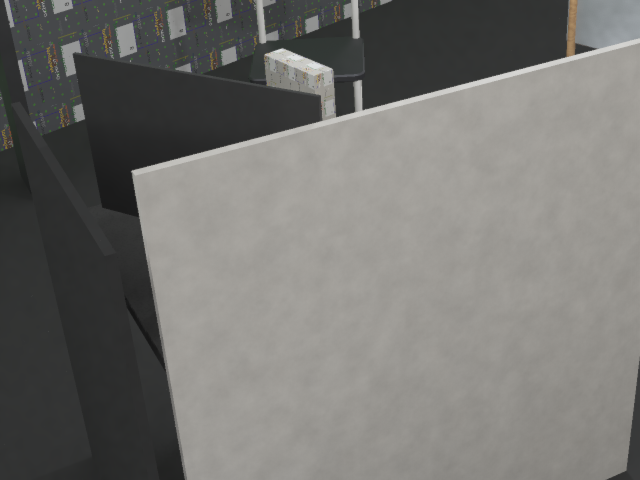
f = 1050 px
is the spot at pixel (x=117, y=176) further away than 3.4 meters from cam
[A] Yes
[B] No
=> [B]
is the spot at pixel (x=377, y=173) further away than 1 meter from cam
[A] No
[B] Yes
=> [B]
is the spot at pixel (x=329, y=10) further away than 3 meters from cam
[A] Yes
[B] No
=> [A]
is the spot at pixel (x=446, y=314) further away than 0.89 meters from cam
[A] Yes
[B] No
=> [A]
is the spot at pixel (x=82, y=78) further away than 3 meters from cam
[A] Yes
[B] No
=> [B]
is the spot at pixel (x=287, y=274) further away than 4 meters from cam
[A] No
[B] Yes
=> [A]
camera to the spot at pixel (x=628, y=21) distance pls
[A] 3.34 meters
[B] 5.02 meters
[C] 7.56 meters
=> [A]
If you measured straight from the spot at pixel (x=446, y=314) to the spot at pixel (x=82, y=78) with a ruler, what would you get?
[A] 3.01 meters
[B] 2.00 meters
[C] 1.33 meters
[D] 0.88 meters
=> [D]
